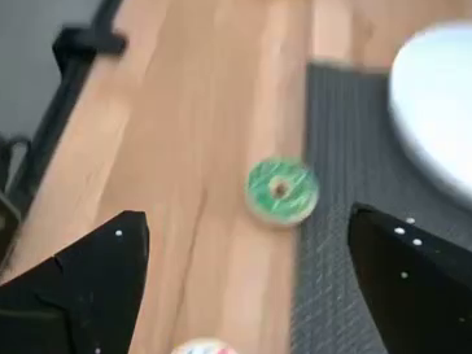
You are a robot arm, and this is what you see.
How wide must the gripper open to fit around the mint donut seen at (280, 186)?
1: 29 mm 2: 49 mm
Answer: 2: 49 mm
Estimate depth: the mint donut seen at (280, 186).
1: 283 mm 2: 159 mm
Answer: 1: 283 mm
